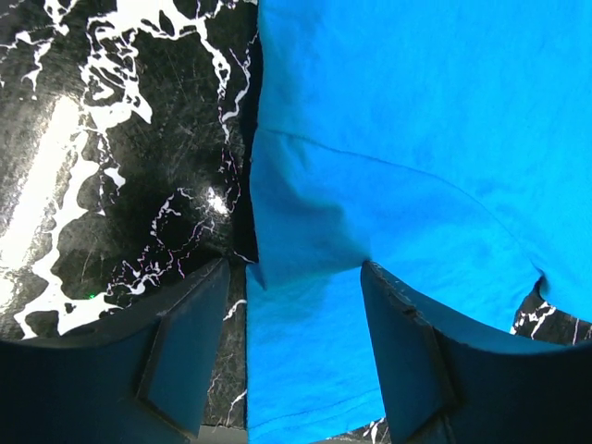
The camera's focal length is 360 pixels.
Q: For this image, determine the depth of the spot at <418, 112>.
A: That's 16.4 cm.
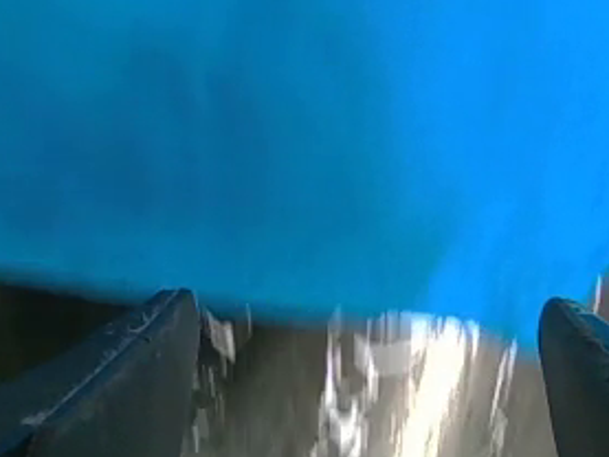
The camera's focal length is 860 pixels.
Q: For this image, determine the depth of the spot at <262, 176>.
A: That's 16.8 cm.
